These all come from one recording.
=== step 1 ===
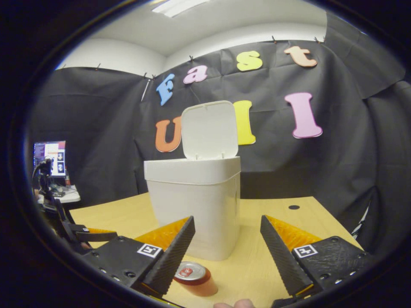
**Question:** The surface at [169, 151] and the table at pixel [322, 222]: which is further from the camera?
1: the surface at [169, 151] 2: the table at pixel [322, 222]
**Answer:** 1

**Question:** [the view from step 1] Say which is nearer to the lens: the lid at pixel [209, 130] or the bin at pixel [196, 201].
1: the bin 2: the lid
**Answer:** 1

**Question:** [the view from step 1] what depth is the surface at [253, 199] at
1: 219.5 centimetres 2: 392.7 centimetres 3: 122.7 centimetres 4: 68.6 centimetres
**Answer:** 4

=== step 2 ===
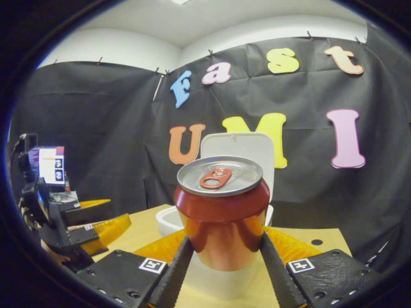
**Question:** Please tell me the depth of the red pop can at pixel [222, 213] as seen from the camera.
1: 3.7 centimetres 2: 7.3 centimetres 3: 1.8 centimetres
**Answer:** 2

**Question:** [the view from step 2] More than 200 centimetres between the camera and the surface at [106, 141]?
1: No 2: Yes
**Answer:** 1

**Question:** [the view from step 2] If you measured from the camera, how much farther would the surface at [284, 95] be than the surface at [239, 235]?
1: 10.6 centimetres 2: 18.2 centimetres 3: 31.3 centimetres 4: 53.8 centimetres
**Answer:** 4

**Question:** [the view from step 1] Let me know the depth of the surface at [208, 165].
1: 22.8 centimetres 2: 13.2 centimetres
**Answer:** 1

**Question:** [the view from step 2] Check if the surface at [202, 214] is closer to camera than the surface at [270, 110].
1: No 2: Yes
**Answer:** 2

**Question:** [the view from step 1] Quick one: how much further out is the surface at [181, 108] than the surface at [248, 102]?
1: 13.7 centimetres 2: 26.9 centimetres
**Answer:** 2

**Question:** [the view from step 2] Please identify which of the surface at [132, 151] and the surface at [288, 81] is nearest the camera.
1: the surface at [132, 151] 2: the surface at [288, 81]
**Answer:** 2

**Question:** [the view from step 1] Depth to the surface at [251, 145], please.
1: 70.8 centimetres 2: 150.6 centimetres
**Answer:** 1

